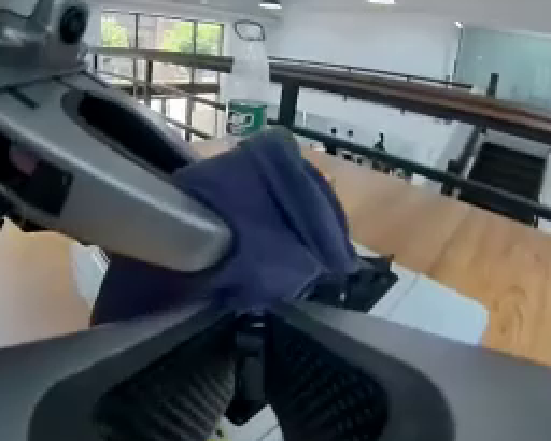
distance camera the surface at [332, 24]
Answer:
Looks like 584.9 centimetres.
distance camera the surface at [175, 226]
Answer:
Looks like 11.3 centimetres.
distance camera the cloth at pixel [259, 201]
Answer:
Looks like 13.5 centimetres.
